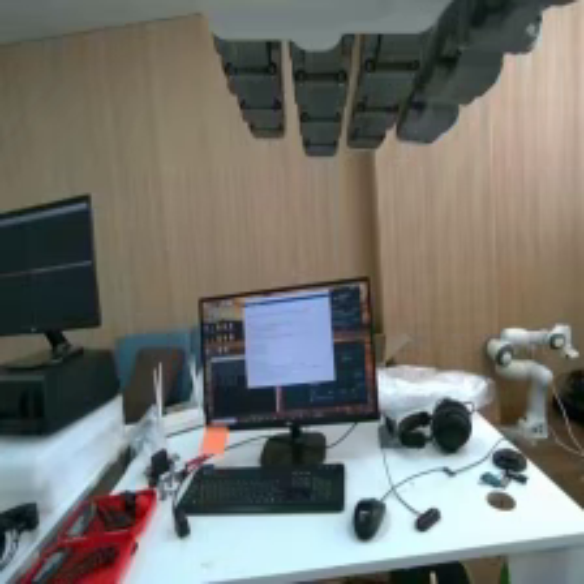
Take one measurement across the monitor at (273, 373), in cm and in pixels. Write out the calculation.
True size: about 52.8 cm
Opposite edges: (205, 378), (374, 367)
Apparent size = sqrt((374 - 205)^2 + (378 - 367)^2) = 169 px
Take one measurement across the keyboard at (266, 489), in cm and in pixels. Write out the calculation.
True size: about 43.1 cm
Opposite edges: (186, 491), (342, 488)
Apparent size = sqrt((342 - 186)^2 + (491 - 488)^2) = 156 px
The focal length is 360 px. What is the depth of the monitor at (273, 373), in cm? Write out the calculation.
Depth = focal length * true size / apparent size = 360 * 52.8 / 169 = 112.5 cm
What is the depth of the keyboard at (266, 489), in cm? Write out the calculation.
Depth = focal length * true size / apparent size = 360 * 43.1 / 156 = 99.5 cm
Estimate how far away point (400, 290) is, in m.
2.575
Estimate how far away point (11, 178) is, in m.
2.708
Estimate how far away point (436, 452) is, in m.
1.031
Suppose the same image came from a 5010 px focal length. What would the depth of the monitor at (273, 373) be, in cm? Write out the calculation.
Depth = focal length * true size / apparent size = 5010 * 52.8 / 169 = 1565.3 cm
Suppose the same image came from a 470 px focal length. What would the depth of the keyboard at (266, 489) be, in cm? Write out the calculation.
Depth = focal length * true size / apparent size = 470 * 43.1 / 156 = 129.9 cm
